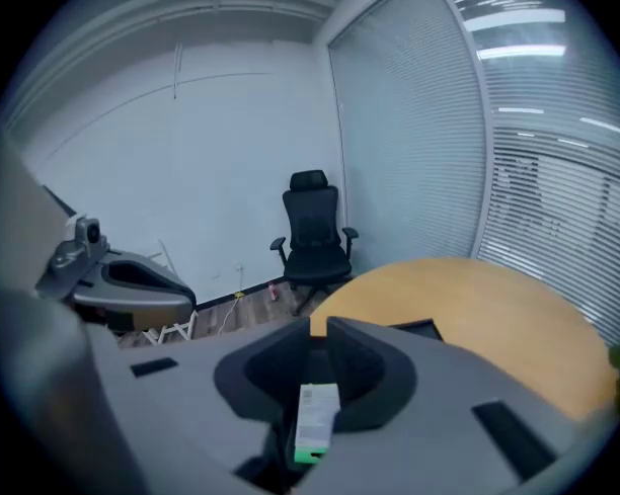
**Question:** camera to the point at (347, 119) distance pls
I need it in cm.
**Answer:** Looks like 98.5 cm.

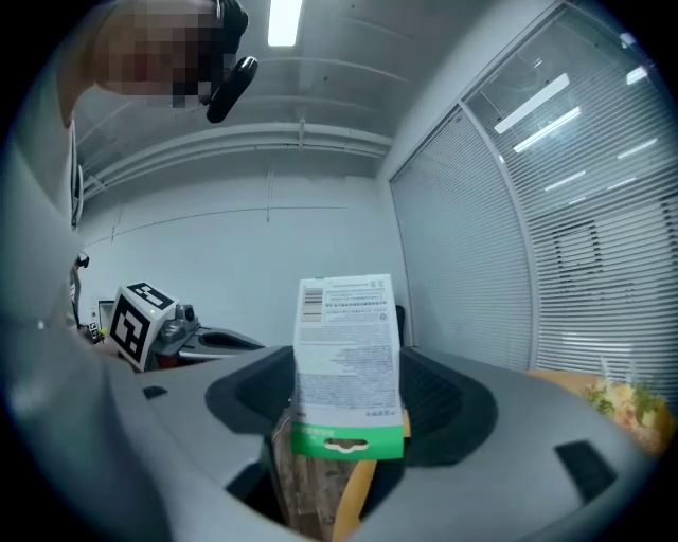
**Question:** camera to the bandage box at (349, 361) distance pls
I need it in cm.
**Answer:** Looks like 9.0 cm.

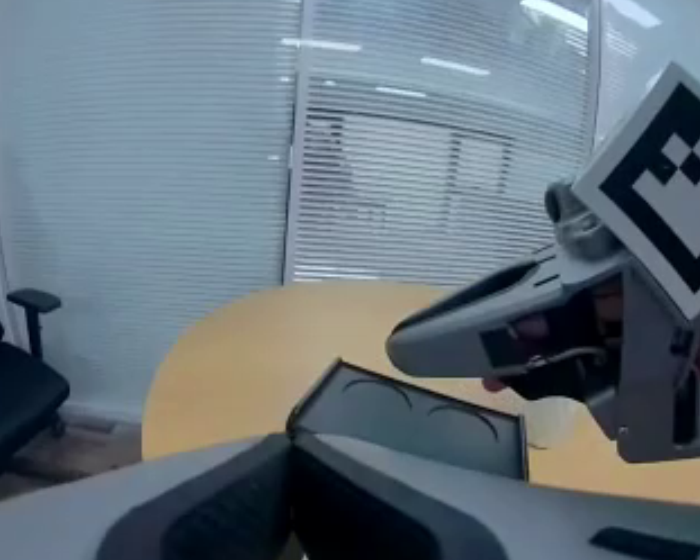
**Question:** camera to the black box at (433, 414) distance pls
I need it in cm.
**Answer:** Looks like 37.9 cm.

